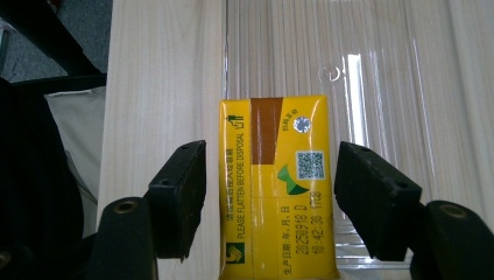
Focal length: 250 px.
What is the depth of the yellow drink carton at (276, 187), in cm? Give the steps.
Actual size ≈ 3.8 cm
Opposite edges: (219, 189), (331, 186)
Apparent size = √((331 - 219)² + (189 - 186)²) = 112 px
Distance from the camera = focal length · actual size / apparent size = 250 · 3.8 / 112 = 8.5 cm
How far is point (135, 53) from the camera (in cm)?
22.3
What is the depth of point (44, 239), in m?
0.260
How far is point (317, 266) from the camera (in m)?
0.082
